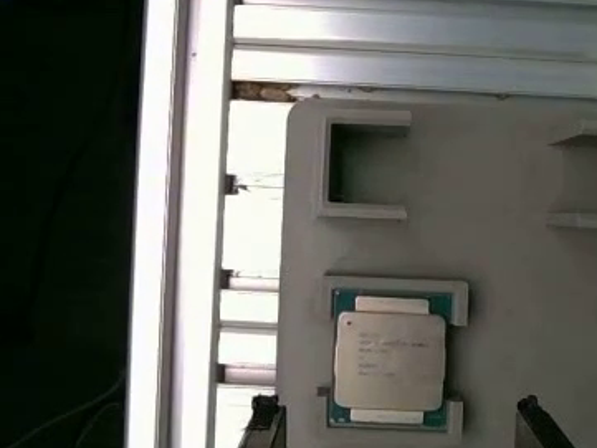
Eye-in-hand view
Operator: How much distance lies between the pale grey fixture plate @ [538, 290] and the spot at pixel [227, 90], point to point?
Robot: about 0.154 m
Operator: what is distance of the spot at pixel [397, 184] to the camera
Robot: about 0.267 m
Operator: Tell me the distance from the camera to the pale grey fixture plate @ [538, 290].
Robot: about 0.263 m
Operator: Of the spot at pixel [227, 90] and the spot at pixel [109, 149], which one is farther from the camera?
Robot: the spot at pixel [109, 149]
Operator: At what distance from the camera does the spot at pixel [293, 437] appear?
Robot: about 0.273 m
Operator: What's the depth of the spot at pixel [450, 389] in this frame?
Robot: about 0.267 m
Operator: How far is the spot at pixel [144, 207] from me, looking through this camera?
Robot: about 0.281 m
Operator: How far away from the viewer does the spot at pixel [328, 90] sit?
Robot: about 0.276 m
